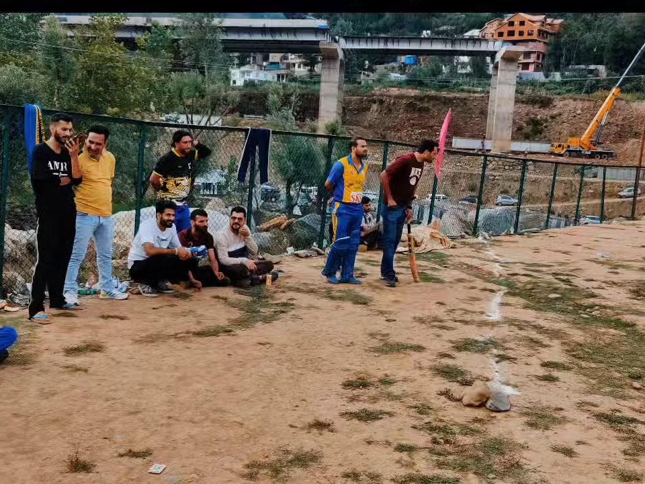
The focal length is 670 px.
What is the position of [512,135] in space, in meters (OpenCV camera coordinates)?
(17.68, -9.92, 62.76)

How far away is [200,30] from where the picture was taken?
56156 millimetres

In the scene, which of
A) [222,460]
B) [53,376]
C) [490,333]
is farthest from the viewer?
[490,333]

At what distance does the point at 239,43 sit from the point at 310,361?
55.0 meters

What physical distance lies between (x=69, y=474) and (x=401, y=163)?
623 cm

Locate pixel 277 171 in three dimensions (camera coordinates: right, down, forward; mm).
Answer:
(-1092, -1708, 16253)

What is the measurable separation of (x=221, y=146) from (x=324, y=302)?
865 centimetres

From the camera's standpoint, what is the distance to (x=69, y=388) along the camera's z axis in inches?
190

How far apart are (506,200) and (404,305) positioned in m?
29.7

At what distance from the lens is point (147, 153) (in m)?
19.4

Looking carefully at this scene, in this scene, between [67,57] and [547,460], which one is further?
[67,57]

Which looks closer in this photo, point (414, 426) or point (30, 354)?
point (414, 426)

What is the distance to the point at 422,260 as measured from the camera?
11167mm

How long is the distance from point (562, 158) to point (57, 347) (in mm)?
48332

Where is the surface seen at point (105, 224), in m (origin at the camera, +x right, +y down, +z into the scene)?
(-2.29, -0.19, 7.11)

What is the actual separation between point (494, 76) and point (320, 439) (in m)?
52.1

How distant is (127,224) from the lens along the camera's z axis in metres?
13.3

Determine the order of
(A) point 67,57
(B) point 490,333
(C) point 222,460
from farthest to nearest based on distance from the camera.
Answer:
(A) point 67,57 > (B) point 490,333 > (C) point 222,460

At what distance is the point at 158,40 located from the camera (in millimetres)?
52007

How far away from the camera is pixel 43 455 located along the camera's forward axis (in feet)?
12.4

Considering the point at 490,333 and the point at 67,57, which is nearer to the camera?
the point at 490,333

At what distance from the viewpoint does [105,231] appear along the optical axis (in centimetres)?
715

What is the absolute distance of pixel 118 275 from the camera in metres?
11.2
